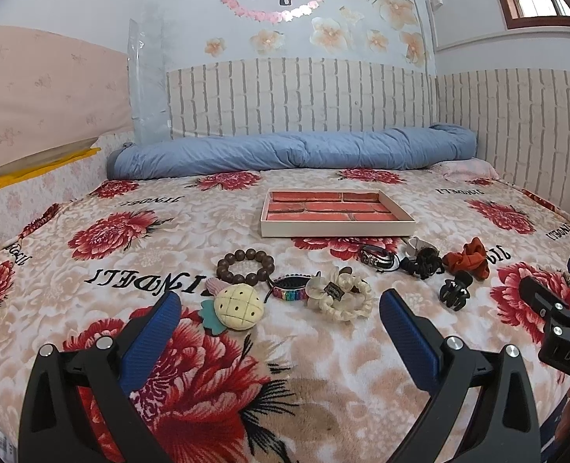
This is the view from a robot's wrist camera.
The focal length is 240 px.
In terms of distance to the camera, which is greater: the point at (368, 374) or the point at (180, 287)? The point at (180, 287).
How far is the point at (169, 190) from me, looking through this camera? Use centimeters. 84.7 centimetres.
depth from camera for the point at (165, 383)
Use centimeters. 18.3 centimetres.
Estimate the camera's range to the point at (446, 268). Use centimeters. 36.2 centimetres.
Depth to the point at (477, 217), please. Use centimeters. 55.0 centimetres.
